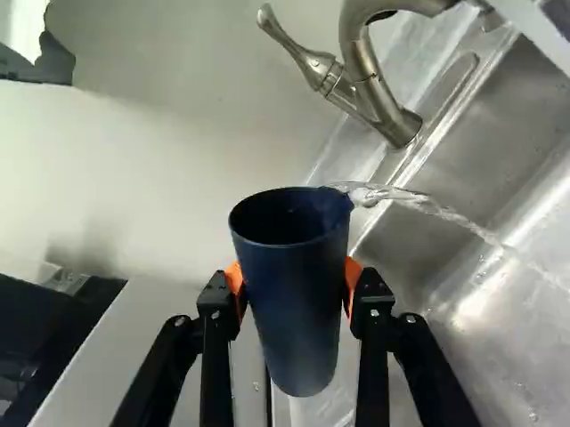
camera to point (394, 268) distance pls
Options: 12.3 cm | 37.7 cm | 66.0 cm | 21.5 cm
37.7 cm
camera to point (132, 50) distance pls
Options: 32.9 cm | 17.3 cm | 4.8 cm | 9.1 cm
32.9 cm
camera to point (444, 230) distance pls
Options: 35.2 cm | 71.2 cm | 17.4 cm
35.2 cm
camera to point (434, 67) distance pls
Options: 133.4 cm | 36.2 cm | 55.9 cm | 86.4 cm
36.2 cm
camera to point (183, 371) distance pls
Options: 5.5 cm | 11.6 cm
11.6 cm
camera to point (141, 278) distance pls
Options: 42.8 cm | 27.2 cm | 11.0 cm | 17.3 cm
42.8 cm
